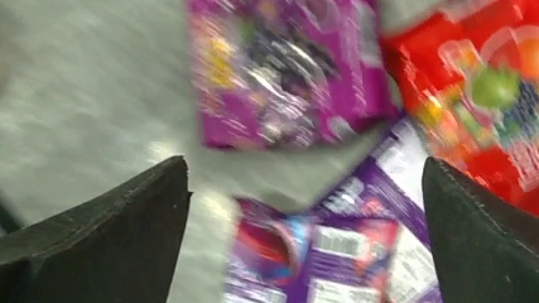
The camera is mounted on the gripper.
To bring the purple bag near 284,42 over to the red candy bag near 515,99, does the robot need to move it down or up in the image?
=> down
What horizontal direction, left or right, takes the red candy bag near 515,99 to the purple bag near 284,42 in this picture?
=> left
